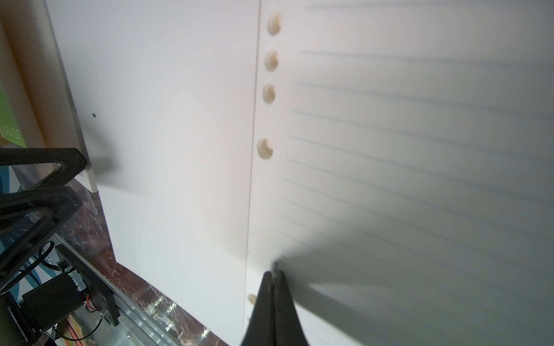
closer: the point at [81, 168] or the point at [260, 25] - The point at [260, 25]
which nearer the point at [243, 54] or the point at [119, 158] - The point at [243, 54]
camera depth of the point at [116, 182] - 14.9 centimetres
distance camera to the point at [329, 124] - 6.2 centimetres
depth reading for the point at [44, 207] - 10.8 centimetres
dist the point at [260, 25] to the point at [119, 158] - 12.9 centimetres
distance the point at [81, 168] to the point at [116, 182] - 3.0 centimetres
